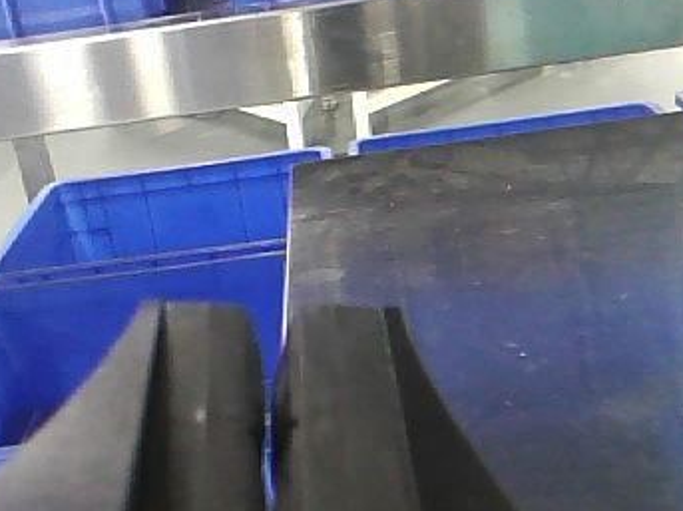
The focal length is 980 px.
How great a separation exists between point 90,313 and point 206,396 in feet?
3.464

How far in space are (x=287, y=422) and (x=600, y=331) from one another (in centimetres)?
34.3

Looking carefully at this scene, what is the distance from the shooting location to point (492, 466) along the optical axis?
35.8 cm

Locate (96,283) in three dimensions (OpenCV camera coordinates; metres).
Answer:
(-0.278, 0.033, 1.111)

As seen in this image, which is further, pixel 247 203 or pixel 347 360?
pixel 247 203

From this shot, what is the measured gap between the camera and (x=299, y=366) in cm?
10.5

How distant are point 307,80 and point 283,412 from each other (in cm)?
53.5

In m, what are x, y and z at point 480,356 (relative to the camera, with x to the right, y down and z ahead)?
(0.056, 0.040, 0.415)

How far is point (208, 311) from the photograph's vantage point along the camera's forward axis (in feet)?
0.386

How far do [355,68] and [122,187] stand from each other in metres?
0.872

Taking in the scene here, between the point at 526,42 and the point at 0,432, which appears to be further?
the point at 0,432

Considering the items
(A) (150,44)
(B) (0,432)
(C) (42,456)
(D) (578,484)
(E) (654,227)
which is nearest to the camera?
(C) (42,456)

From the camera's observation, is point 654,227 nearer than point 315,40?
Yes

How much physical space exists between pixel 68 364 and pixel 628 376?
0.860 m

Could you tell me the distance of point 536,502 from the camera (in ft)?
1.115

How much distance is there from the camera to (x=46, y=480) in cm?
8.1

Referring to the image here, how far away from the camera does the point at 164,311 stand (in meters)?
0.117

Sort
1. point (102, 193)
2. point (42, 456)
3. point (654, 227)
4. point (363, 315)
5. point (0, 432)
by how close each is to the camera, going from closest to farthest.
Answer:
point (42, 456) → point (363, 315) → point (654, 227) → point (0, 432) → point (102, 193)

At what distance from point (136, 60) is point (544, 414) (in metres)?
0.355

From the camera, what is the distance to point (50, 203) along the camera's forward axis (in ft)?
4.489

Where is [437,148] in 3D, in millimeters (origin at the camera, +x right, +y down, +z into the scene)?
(61, -69, 632)

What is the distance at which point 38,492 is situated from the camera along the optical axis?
0.260ft

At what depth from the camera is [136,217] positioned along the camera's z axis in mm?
1432
